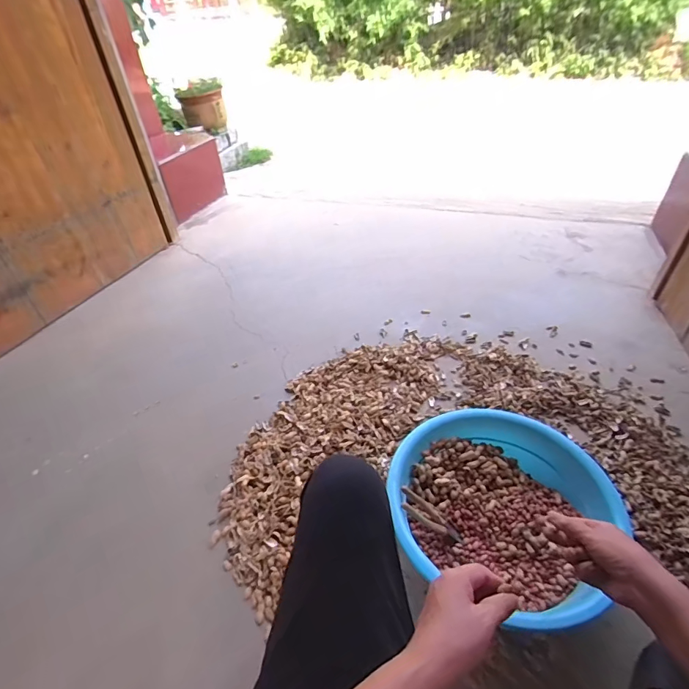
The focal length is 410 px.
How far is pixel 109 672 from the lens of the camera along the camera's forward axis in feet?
2.893

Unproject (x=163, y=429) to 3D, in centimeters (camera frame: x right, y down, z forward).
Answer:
(-54.7, 25.6, 124.8)

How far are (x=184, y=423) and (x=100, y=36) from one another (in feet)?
4.685

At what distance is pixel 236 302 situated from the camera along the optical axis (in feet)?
5.427

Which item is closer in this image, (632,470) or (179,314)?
(632,470)

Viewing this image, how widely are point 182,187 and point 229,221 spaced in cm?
43.9

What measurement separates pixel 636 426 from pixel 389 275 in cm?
100.5

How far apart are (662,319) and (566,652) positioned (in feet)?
3.801

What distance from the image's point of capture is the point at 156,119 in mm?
2391

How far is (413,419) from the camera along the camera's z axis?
119.0 centimetres

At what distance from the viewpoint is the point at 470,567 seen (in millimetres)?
402

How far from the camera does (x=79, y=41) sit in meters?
1.439

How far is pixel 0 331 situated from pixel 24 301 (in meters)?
0.130

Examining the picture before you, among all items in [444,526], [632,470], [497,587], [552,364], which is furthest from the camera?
[552,364]

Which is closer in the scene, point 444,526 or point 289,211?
point 444,526

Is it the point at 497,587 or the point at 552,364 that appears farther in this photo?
the point at 552,364

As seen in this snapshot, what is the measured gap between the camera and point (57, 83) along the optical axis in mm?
1417

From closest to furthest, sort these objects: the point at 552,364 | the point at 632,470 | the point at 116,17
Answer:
the point at 632,470 < the point at 552,364 < the point at 116,17

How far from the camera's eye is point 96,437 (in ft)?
3.956

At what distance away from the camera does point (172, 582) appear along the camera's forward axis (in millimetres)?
1038

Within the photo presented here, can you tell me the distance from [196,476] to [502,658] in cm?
85.5

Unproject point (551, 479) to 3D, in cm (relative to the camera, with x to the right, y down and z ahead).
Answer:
(47.0, 30.7, 93.5)

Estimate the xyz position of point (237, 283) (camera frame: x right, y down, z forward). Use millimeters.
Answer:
(-460, -262, 1763)
